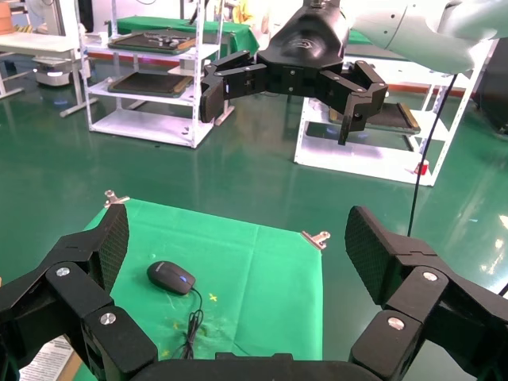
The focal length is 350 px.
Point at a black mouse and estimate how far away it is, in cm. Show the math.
Location: (167, 274)
Edges: (150, 266), (192, 287)
Apparent size = sqrt((192 - 150)^2 + (287 - 266)^2) = 47 px
True size ≈ 9.9 cm
Distance from the camera = focal length * true size / apparent size = 350 * 9.9 / 47 = 73.7 cm
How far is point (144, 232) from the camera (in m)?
0.866
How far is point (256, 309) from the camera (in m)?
0.694
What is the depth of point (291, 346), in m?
0.631
